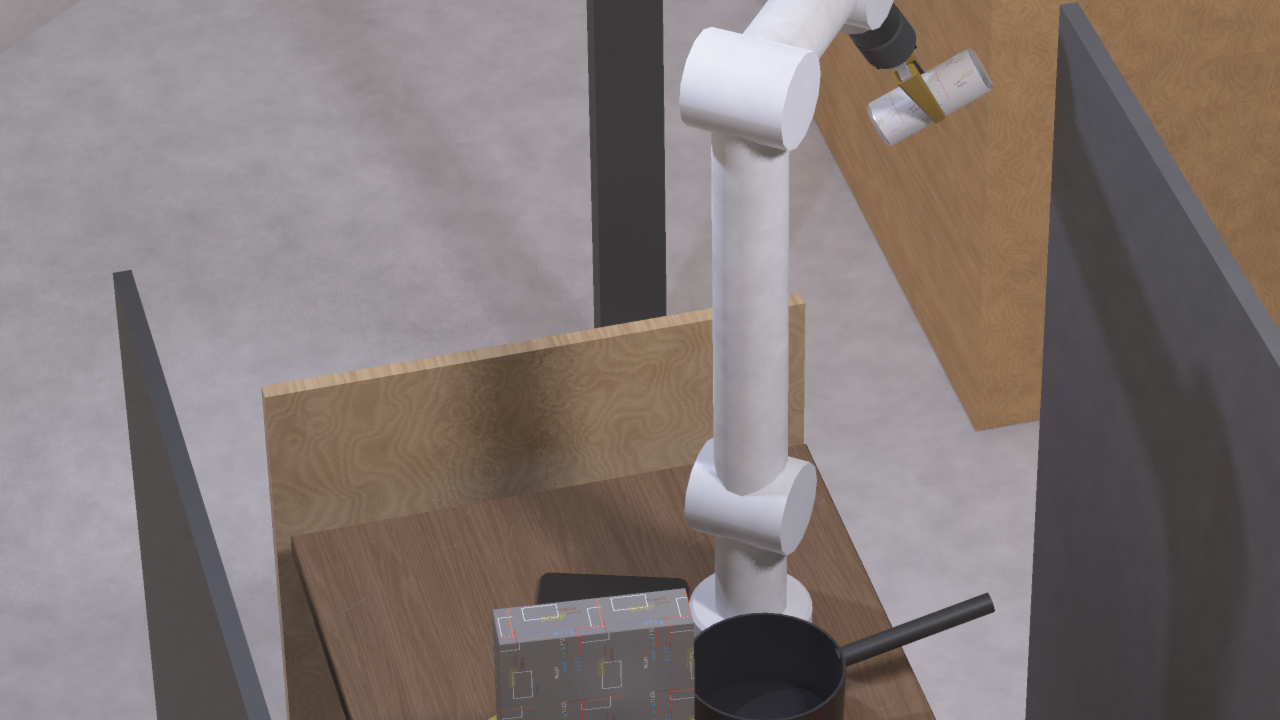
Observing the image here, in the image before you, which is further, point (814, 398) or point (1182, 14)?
point (814, 398)

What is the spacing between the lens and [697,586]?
5228 millimetres

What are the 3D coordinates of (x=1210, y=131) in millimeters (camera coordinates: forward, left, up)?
(6630, -779, 312)

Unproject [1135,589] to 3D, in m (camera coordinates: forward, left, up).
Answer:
(5.303, -0.541, -0.251)

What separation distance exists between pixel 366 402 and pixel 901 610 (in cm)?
142.1

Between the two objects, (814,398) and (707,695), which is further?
(814,398)

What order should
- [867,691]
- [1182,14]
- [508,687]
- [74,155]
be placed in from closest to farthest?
[508,687] → [867,691] → [1182,14] → [74,155]

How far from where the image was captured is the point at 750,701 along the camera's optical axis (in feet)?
16.809

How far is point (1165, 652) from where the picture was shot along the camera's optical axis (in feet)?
17.172

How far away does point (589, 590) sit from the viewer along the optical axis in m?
5.261

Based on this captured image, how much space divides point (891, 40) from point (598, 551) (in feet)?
2.128

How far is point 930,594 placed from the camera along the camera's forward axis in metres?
6.577

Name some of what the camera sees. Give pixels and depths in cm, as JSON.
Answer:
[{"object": "can", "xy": [945, 88], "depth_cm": 532.9}]

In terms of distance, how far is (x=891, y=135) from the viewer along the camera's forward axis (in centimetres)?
534.8

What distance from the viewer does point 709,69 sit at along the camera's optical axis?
474.7 cm

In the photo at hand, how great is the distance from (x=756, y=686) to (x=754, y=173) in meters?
0.630

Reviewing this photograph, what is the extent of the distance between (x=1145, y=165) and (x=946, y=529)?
5.684 feet

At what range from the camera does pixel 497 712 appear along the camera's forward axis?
4903 millimetres
